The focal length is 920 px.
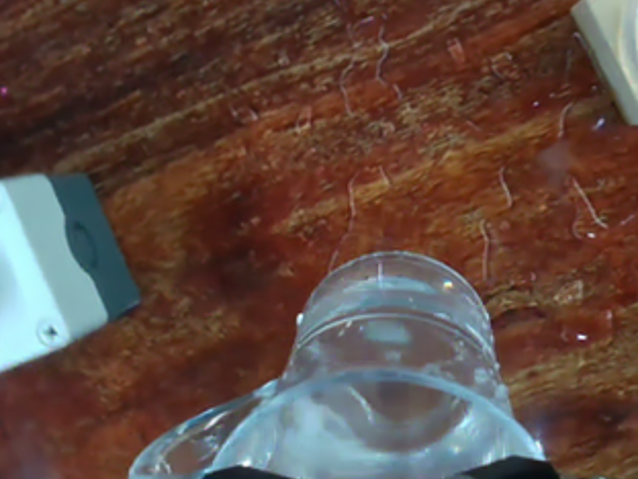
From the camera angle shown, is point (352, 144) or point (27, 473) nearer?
point (352, 144)

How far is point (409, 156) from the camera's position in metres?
0.444

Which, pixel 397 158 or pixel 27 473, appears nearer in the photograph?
pixel 397 158

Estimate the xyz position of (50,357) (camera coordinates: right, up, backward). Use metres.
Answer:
(-0.138, -0.061, -0.490)

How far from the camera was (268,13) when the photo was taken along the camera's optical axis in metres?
0.447

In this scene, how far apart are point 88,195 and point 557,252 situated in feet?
0.758

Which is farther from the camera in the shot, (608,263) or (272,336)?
(272,336)

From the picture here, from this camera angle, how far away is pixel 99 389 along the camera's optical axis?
48.7cm

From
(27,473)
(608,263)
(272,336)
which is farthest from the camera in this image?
(27,473)

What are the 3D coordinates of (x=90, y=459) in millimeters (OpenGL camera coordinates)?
(-118, -115, -493)

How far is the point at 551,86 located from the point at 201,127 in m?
0.171

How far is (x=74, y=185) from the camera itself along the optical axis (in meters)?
0.455

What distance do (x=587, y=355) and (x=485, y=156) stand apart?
0.108 meters

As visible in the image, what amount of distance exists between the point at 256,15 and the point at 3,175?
0.153 m

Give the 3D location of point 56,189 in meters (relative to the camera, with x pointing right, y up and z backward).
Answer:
(-0.119, 0.023, -0.432)

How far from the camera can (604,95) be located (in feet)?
1.388

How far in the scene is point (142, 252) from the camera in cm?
47.4

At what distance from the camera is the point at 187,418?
18.95 inches

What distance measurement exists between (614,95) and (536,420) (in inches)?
6.34

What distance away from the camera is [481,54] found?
431 mm

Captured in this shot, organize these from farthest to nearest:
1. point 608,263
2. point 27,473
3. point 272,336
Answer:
point 27,473
point 272,336
point 608,263

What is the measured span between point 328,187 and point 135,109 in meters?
0.103

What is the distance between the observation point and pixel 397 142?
0.444m
